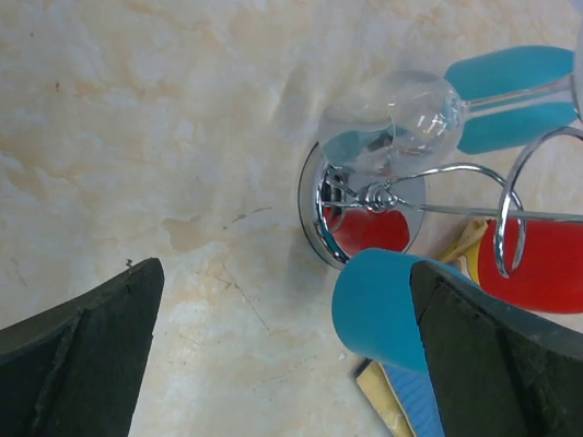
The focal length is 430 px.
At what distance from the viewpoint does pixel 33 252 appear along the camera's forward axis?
0.275m

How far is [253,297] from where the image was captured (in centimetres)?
36.3

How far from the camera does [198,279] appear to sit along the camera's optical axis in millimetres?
337

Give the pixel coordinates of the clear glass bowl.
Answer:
[394,118]

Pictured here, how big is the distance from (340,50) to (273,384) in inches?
12.25

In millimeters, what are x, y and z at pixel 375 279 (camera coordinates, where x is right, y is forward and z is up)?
(56, 288, -41)

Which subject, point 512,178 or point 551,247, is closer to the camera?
point 512,178

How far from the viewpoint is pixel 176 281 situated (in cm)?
32.7

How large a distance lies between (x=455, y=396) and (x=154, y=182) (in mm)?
259

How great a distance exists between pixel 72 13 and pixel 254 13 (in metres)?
0.139

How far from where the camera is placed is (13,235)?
0.881ft

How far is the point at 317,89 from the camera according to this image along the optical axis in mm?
387

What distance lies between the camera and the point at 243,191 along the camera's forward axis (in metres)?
0.354

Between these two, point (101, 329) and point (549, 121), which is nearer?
point (101, 329)

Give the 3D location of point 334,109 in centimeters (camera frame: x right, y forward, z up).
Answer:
(3.0, 30.5, 7.8)

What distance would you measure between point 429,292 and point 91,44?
27.6 cm

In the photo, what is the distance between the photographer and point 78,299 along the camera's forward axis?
10.7cm
